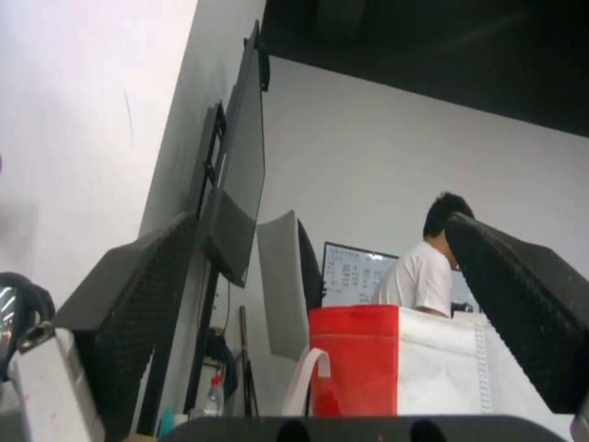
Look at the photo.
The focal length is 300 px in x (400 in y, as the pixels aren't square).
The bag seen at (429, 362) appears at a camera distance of 0.3 meters.
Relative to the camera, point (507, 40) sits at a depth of 3.4 meters.
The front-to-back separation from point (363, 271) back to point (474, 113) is 0.8 meters.
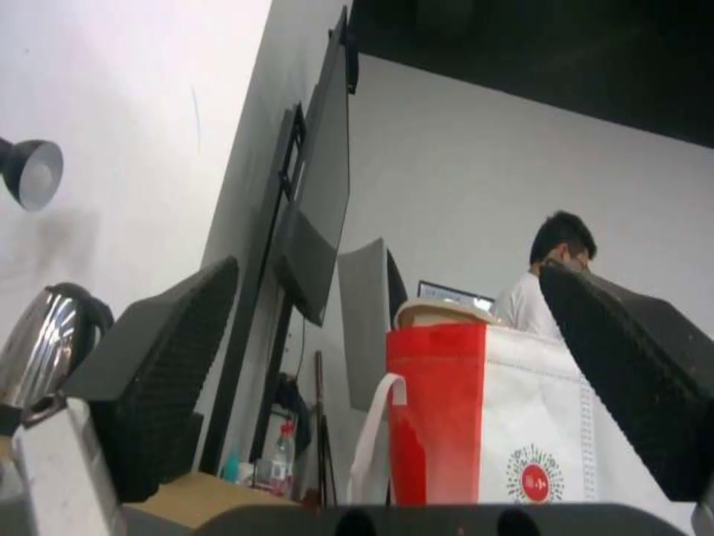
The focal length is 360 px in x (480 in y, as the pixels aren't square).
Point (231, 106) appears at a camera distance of 1.0 meters.
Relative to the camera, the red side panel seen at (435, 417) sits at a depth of 0.3 meters.
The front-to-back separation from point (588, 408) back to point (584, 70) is 3.0 meters.
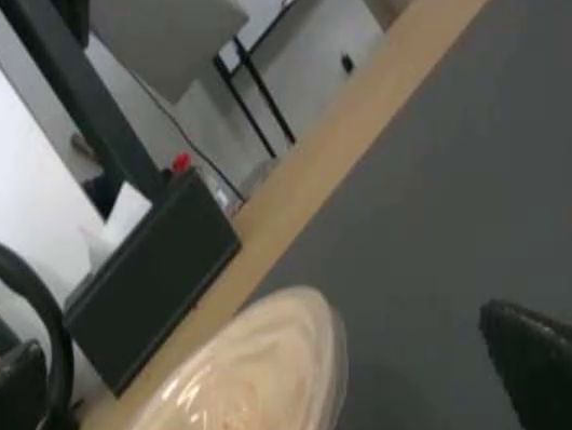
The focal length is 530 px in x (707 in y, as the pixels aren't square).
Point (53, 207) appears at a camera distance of 0.7 meters.
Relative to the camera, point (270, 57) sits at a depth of 2.8 meters.
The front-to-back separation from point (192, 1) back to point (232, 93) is 1.0 meters.
